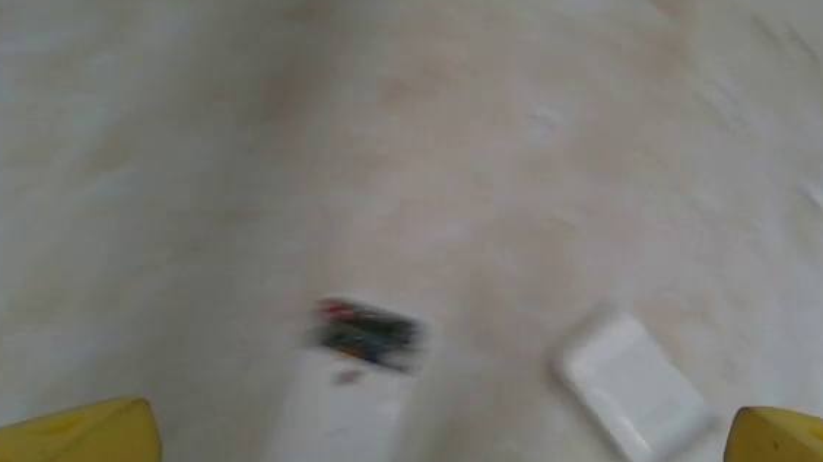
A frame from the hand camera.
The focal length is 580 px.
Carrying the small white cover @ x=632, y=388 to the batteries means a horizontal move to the left in the frame.
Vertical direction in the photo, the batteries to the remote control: down.
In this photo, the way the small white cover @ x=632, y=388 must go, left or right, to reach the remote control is left.
